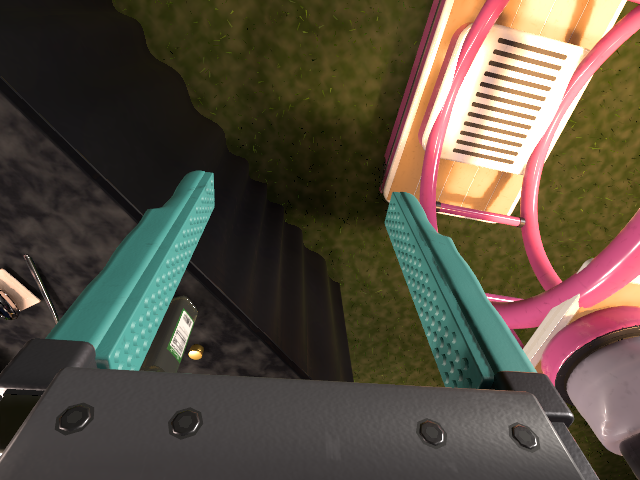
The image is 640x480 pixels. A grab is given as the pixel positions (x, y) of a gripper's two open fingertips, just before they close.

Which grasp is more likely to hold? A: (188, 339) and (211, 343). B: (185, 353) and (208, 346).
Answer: B

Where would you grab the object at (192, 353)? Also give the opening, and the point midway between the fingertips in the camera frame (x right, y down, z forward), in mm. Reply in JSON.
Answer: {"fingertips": [[185, 347], [208, 352]], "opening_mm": 52, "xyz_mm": [-288, 258, 872]}

